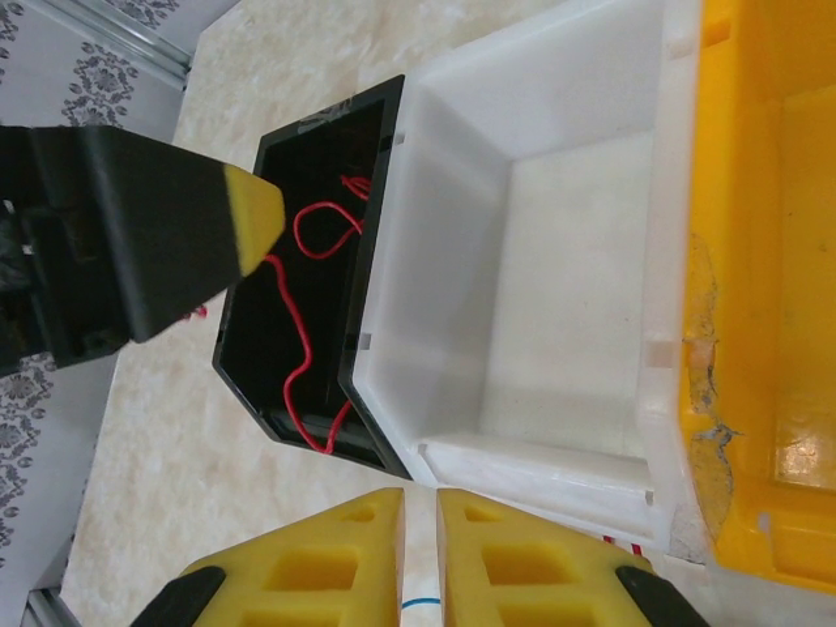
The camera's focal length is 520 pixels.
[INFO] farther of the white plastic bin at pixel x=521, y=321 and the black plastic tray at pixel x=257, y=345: black plastic tray
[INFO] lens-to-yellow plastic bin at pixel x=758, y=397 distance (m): 0.152
